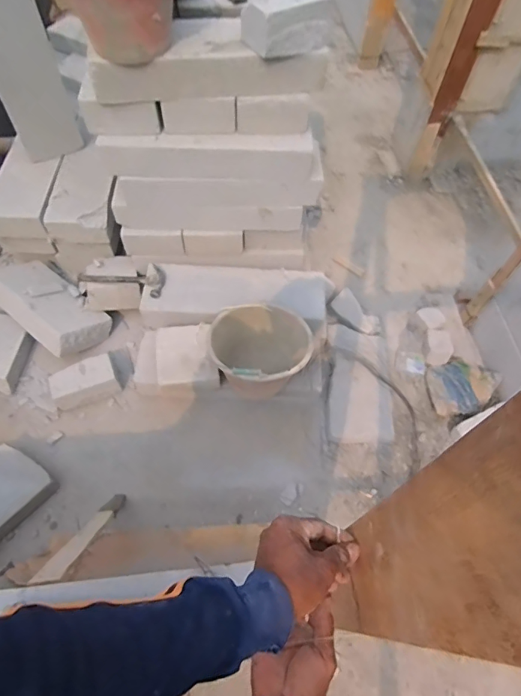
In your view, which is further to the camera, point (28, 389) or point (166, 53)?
point (28, 389)

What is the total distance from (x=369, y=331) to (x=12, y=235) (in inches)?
53.79

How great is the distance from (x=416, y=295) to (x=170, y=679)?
1.671 m

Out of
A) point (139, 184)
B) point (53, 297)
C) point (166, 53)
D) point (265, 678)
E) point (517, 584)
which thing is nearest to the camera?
point (517, 584)

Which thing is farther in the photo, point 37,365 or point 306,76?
point 37,365

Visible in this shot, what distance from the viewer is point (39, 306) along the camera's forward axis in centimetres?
150.9

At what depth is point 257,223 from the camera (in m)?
1.508

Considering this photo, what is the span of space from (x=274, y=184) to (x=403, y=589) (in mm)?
1241

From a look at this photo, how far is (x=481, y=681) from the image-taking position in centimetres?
123.2

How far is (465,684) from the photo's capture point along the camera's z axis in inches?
48.67

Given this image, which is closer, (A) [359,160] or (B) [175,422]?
(B) [175,422]

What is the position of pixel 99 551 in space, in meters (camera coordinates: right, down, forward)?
(-0.453, 0.573, 1.247)

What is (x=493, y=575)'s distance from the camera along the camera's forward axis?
0.721ft

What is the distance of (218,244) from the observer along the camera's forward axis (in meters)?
1.585

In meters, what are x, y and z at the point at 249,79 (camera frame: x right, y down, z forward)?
(-0.030, -0.715, 1.179)

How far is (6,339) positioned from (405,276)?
1535 mm

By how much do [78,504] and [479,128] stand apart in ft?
7.372

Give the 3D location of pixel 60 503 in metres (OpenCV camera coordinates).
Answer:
(-0.619, 0.480, 1.368)

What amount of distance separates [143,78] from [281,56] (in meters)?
0.356

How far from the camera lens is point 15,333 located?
1528 mm

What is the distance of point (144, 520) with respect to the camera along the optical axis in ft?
4.252

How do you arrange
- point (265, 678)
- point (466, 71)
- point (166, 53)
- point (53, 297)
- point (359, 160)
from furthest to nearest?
point (359, 160) > point (466, 71) > point (53, 297) > point (166, 53) > point (265, 678)

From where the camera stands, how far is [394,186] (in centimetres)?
217.1
